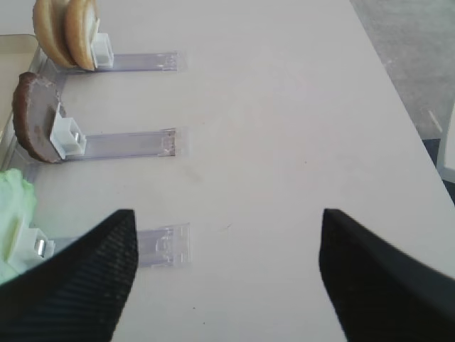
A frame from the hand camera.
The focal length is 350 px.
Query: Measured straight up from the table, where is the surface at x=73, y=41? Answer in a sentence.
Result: It's 6.3 cm up.
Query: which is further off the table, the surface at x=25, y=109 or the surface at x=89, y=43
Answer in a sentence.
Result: The surface at x=25, y=109 is higher.
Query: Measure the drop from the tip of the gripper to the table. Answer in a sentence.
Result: The tips are 19.7 cm up.
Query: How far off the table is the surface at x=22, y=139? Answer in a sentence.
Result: It's 6.5 cm up.
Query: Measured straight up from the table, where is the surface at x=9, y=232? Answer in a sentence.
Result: Its height is 4.6 cm.
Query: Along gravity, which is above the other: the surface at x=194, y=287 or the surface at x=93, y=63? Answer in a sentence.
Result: It's the surface at x=93, y=63.
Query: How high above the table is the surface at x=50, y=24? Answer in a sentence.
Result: Its height is 8.0 cm.
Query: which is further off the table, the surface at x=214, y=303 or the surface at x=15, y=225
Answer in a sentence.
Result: It's the surface at x=15, y=225.
